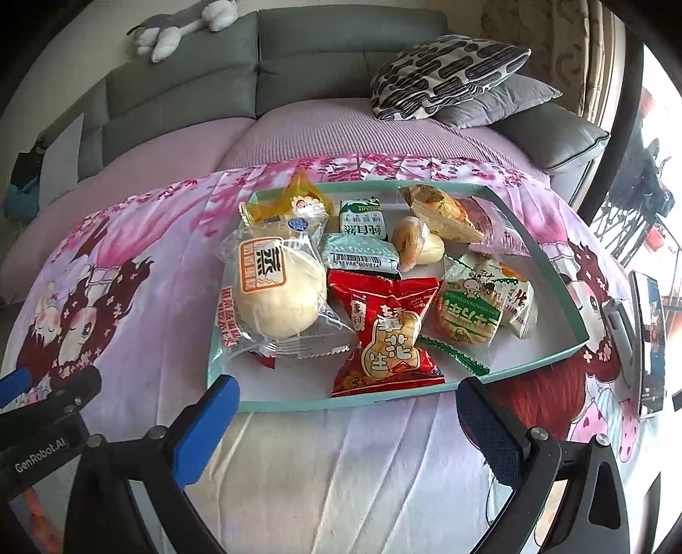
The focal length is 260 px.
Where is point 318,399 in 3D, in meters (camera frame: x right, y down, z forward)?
(-0.019, 0.066, 0.165)

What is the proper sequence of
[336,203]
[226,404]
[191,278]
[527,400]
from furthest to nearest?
[336,203] > [191,278] > [527,400] > [226,404]

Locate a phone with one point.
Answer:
(648, 341)

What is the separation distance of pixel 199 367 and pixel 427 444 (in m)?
0.176

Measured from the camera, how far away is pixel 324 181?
1.087 ft

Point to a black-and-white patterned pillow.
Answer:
(443, 72)

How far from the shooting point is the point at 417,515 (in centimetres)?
11.6

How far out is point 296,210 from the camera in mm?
221

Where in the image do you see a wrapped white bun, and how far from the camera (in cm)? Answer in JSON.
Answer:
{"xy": [277, 293], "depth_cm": 13.2}

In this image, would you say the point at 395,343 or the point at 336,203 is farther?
the point at 336,203

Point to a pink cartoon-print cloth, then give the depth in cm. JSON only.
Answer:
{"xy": [141, 323], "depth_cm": 20.2}

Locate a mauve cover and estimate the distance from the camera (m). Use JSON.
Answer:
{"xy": [323, 124], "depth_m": 0.483}

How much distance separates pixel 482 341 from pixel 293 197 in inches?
7.98

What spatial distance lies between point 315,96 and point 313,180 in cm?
68.7

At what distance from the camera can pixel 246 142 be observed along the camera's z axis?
0.478m

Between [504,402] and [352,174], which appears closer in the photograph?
[504,402]

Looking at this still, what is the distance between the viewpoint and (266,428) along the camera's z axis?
0.154m

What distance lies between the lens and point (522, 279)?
7.74 inches

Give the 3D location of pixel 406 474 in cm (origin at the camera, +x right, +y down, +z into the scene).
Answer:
(3.7, 10.8, 13.4)

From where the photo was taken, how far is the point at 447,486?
12.6cm

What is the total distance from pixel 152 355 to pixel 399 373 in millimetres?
207

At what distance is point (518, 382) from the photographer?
0.162 metres

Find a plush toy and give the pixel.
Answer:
(179,25)
